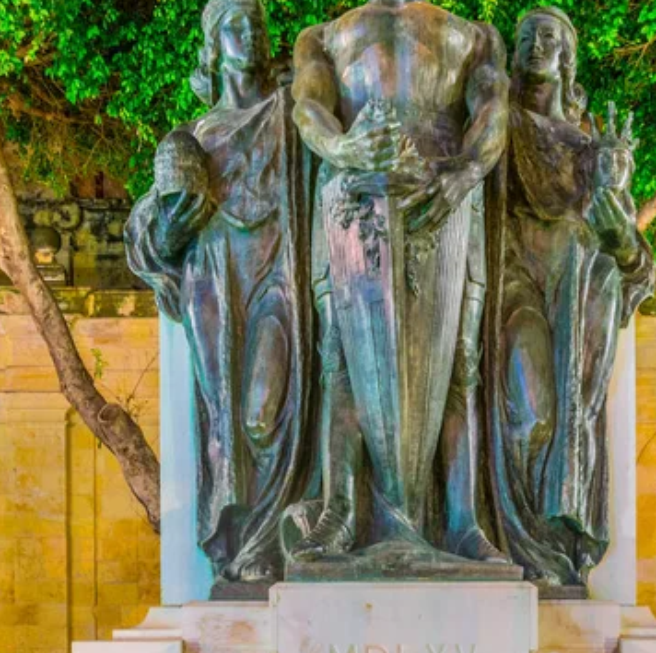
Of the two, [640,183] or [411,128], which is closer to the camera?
[411,128]

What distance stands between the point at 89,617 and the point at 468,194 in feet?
43.5

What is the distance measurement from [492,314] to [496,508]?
672 mm

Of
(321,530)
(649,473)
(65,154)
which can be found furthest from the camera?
(649,473)

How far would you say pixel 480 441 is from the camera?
15.1 ft

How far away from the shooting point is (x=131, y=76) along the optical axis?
10627 mm

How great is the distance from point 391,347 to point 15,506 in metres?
13.3

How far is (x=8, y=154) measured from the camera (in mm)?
14904

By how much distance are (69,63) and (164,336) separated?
19.8ft

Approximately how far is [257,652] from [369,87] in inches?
76.6

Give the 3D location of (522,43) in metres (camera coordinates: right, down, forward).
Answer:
(0.77, -1.12, 5.31)

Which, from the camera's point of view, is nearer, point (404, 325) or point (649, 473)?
point (404, 325)

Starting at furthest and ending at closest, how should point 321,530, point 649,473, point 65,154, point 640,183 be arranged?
point 649,473 → point 65,154 → point 640,183 → point 321,530

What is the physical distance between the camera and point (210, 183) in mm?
4857

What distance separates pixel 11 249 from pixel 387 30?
723 centimetres

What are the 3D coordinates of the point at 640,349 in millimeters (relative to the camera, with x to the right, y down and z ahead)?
(3991, 294, 17077)

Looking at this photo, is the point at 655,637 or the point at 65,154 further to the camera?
the point at 65,154

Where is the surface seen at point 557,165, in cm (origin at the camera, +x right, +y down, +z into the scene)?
(83, -59, 487)

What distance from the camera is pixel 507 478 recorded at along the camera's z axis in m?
4.63

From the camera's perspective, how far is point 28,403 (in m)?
16.7

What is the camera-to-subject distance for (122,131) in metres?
12.9

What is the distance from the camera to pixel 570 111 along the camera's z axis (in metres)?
5.46

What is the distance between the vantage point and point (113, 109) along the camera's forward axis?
10823 millimetres
